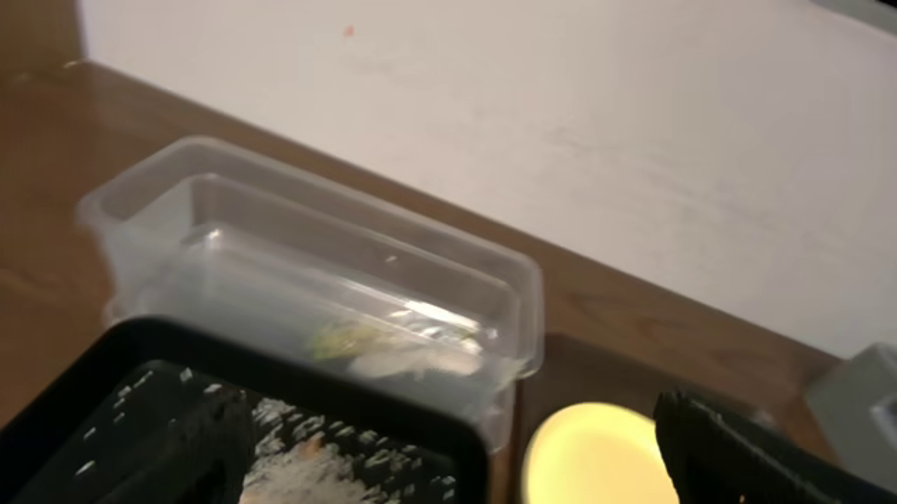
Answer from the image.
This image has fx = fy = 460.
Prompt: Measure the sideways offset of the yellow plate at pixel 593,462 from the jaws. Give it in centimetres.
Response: right: 11.8

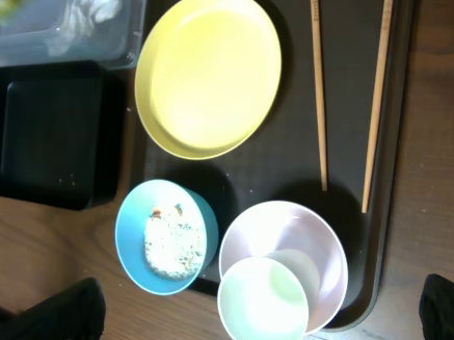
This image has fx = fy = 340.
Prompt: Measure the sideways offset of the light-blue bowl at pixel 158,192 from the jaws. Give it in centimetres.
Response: left: 11.2

